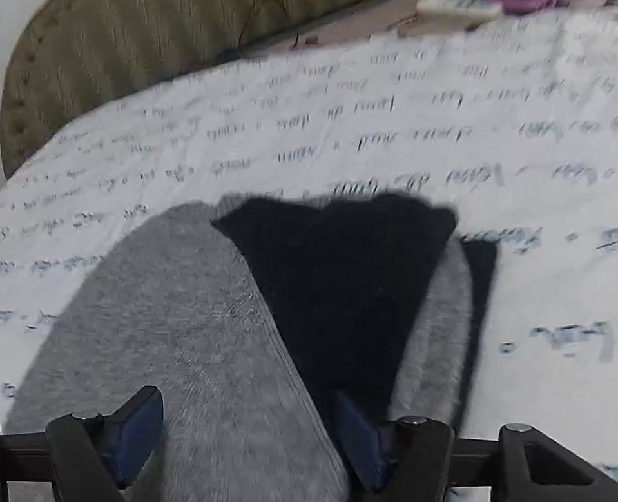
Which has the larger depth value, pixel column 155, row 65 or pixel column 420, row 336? Pixel column 155, row 65.
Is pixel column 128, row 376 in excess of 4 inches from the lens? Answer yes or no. Yes.
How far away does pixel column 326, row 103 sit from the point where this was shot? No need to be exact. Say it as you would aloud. Eighteen inches.
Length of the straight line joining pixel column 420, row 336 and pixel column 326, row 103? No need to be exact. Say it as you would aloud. Thirteen inches.
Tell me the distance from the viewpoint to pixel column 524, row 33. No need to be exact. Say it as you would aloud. Nineteen inches.
